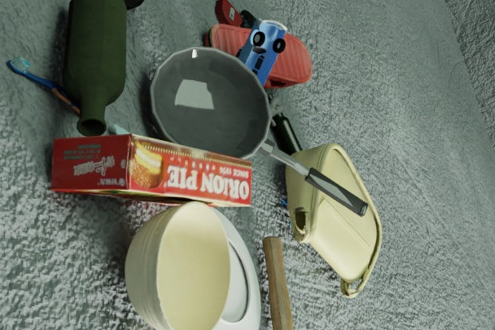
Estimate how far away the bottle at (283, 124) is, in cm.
129.5
